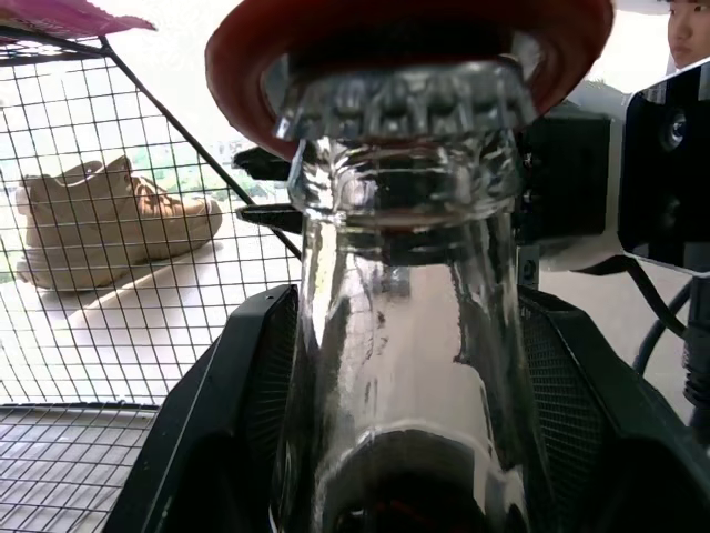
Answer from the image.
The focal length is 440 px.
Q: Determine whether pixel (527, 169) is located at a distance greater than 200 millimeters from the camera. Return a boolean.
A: False
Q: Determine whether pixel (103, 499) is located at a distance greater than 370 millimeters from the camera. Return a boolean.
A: False
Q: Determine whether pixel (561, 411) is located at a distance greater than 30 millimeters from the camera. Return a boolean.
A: True
